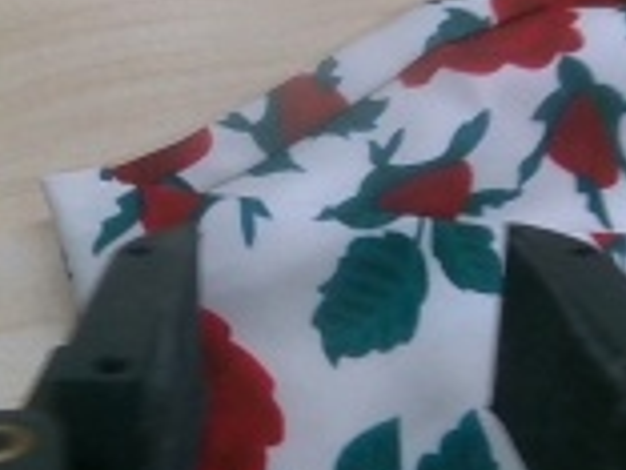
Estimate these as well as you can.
Question: Depth estimate for the spot at pixel (114, 271), please. Give it in mm.
Answer: ~87 millimetres.

Question: What's the distance to the spot at pixel (407, 158) from the camera position, in mm?
Answer: ~133 millimetres.

Question: Tell me the distance between the camera and the spot at pixel (483, 230). Give it in mm.
Answer: ~132 millimetres.

